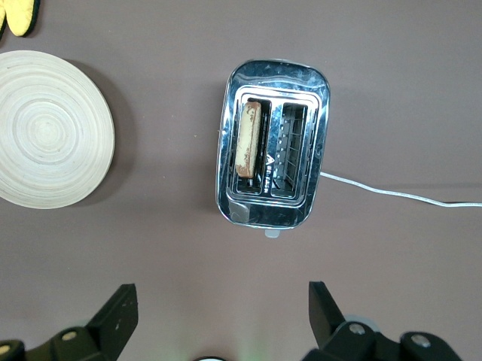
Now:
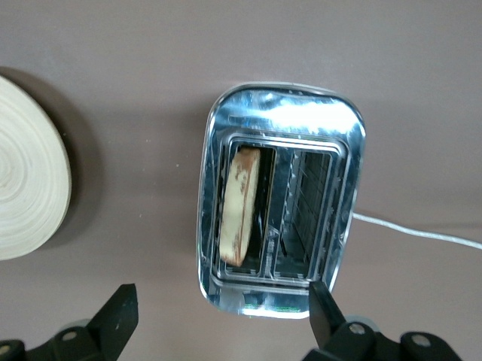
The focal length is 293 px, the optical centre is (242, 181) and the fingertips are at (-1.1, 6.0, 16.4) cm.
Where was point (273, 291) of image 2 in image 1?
[271, 205]
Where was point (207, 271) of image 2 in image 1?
[224, 187]
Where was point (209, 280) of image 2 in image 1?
[225, 195]
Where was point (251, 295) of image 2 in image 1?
[255, 210]
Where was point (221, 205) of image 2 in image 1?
[235, 139]
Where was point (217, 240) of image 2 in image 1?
[231, 166]
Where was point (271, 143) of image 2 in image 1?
[268, 97]
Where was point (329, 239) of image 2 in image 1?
[309, 166]
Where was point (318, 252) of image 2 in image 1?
[302, 176]
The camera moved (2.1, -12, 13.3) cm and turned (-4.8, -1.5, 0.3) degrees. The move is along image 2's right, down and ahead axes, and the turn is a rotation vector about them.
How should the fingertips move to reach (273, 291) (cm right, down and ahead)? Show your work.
In image 1: (271, 205)
Lens distortion: small
With the camera's turn undone = (271, 205) rotated by (4.8, 1.5, -0.3) degrees = (279, 180)
Parallax in y = 180 - 291 = -111 px
Pixels from centre = 180 - 181 = -1 px
Depth = (focal length × move down - pixels from centre × move ahead) / parallax = (293 × (-12) - (-1) × 13.3) / (-111) = (-3516 - (-13.3)) / (-111) = -3502.7 / (-111) = 31.6 cm
Right of the camera = (x - centre x) × depth / focal length = (273 - 242) × 31.6 / 293 = 3.3 cm
Down from the camera = (y - centre y) × depth / focal length = (291 - 181) × 31.6 / 293 = 11.9 cm
Offset = (right, down, depth) - fingertips = (3.3, 11.9, 31.6) - (-1.1, 6.0, 16.4) = (4.4, 5.9, 15.2) cm
Between the fingers? no
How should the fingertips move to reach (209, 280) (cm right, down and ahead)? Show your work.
In image 1: (225, 195)
Lens distortion: small
With the camera's turn undone = (225, 195) rotated by (4.8, 1.5, -0.3) degrees = (233, 171)
Parallax in y = 171 - 280 = -109 px
Pixels from centre = 171 - 181 = -10 px
Depth = (focal length × move down - pixels from centre × move ahead) / parallax = (293 × (-12) - (-10) × 13.3) / (-109) = (-3516 - (-133)) / (-109) = -3383 / (-109) = 31.0 cm
Right of the camera = (x - centre x) × depth / focal length = (209 - 242) × 31.0 / 293 = -3.5 cm
Down from the camera = (y - centre y) × depth / focal length = (280 - 181) × 31.0 / 293 = 10.5 cm
Offset = (right, down, depth) - fingertips = (-3.5, 10.5, 31.0) - (-1.1, 6.0, 16.4) = (-2.4, 4.5, 14.6) cm
Between the fingers? no
